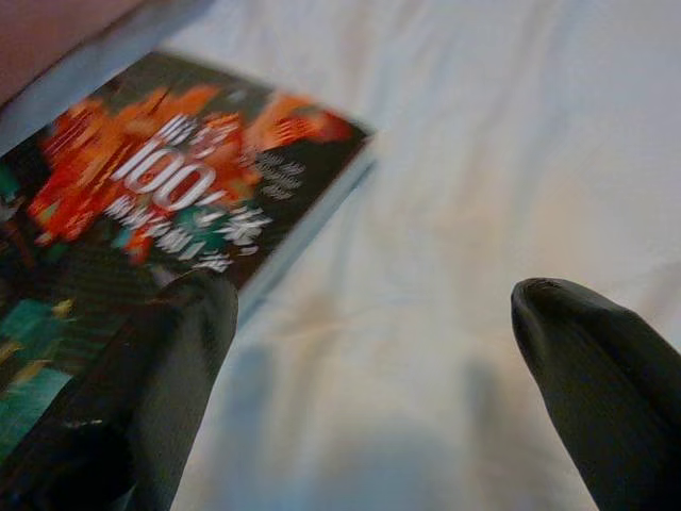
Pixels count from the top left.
The point at [538, 45] is at a depth of 242 millimetres.
In terms of distance to the camera, between the point at [604, 178] and the point at [487, 412] the larger belongs to the point at [604, 178].
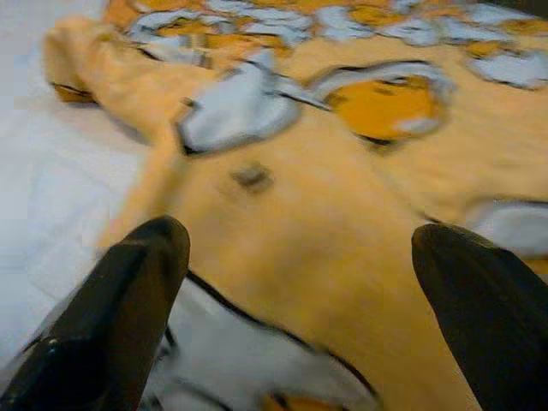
The point at [440, 175] is at a depth of 318 millimetres.
In terms of distance to the camera, between the point at [252, 256] and the point at [509, 58] the larger belongs to the point at [509, 58].
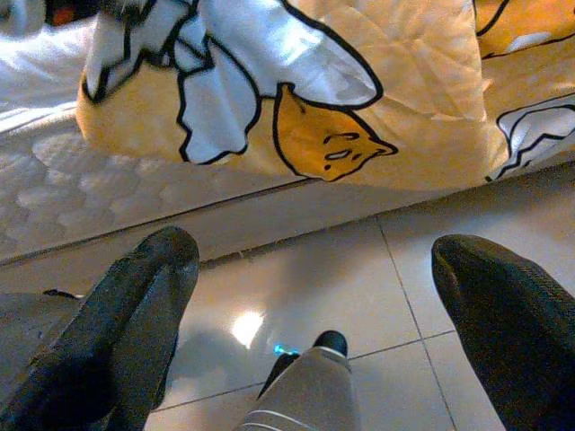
The point at [398, 131] is at a depth of 357 millimetres.
In terms of distance to the camera, between the point at [43, 230] and the point at [94, 186] the larger belongs to the point at [43, 230].
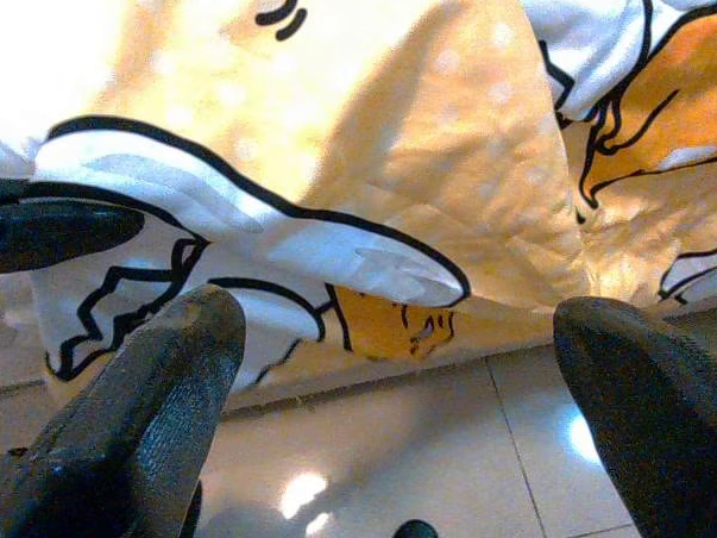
The point at [579, 291] is at a depth of 361 millimetres.
In terms of distance to the camera, between the point at [173, 206] and the point at [504, 89] the larger belongs to the point at [504, 89].
